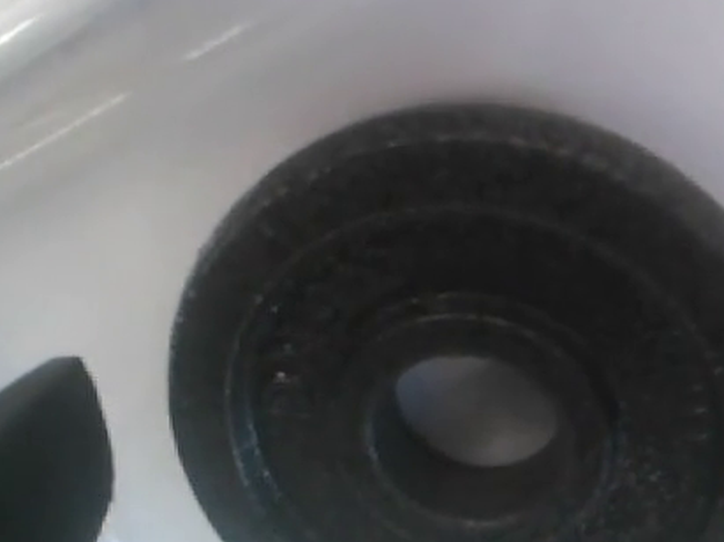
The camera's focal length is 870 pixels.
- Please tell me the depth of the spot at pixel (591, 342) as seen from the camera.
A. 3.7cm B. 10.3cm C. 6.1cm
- B
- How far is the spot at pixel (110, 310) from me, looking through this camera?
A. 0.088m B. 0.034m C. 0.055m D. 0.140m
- D
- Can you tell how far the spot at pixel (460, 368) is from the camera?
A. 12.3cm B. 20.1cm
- A
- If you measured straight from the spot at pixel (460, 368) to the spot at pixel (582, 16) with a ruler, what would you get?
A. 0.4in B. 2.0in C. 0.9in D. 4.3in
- B
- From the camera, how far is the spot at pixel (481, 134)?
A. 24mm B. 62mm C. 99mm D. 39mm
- C
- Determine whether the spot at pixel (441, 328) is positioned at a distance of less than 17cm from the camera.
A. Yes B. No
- A
